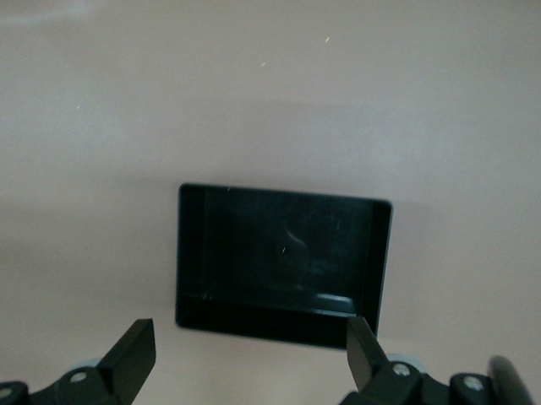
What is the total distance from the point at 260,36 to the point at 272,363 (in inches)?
23.60

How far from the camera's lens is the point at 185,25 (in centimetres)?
57.0

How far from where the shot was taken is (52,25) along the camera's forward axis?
604 mm

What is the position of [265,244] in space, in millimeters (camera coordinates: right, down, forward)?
(-14, 74, 601)

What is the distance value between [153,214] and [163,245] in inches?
2.43

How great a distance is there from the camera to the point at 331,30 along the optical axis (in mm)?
539

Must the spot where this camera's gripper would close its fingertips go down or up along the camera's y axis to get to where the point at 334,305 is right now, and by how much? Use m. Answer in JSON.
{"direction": "down", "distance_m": 0.127}

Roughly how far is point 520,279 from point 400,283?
19.5 cm

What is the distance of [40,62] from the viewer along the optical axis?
61.6 centimetres

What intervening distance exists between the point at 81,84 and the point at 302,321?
0.598 m

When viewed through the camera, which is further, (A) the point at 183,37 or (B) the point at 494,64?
(A) the point at 183,37

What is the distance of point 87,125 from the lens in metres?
0.618

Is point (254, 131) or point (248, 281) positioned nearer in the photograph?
point (254, 131)

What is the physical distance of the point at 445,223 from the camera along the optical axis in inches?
21.76

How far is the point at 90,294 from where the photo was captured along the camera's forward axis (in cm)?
66.2

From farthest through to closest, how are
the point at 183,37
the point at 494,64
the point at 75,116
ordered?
the point at 75,116 > the point at 183,37 > the point at 494,64

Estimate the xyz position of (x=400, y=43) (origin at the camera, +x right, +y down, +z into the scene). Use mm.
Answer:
(207, -261, 526)

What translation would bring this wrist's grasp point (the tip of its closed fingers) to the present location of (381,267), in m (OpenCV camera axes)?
(0.182, 0.040, 0.349)

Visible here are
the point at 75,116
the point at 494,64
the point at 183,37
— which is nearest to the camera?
the point at 494,64

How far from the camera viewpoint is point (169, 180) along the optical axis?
2.002 feet

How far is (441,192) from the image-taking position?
54.7cm

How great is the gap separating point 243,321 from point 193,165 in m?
0.292

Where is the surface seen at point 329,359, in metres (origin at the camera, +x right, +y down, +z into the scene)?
(0.107, 0.294, 0.613)

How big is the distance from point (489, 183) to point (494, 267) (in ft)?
0.470

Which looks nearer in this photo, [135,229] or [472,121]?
[472,121]

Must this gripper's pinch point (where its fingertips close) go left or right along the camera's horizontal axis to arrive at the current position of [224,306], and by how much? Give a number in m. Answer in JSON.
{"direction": "left", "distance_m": 0.079}

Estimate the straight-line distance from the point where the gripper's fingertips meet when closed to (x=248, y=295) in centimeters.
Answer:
47.1
